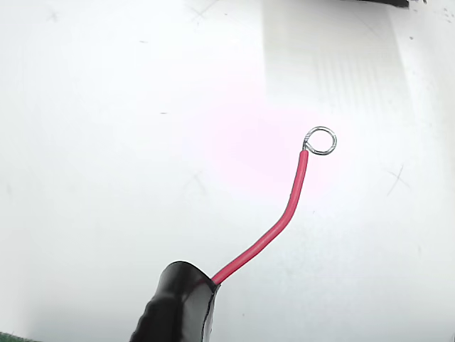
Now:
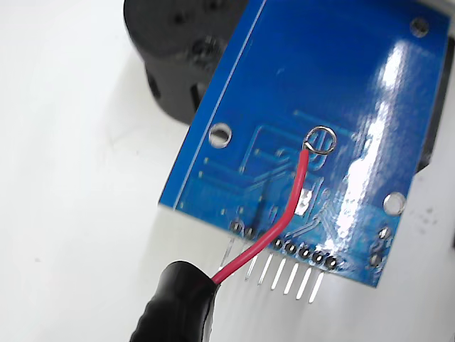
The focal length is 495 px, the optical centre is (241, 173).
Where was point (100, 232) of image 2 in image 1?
[218, 72]
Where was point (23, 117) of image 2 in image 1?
[104, 22]
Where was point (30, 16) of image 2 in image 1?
out of view
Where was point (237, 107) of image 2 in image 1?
out of view
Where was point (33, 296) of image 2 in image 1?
[166, 148]
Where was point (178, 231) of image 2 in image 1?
[285, 54]
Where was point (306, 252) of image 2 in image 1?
out of view
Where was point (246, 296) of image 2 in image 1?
[360, 84]
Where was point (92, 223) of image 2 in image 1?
[207, 69]
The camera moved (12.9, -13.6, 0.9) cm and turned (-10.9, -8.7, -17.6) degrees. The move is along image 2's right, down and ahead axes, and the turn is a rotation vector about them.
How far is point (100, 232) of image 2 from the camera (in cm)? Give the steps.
In image 1: (218, 72)
Lens distortion: too large to triangulate
Depth ≈ 25.3 cm
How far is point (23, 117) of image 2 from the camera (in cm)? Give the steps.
In image 1: (104, 22)
Lens distortion: too large to triangulate
Depth ≈ 27.1 cm
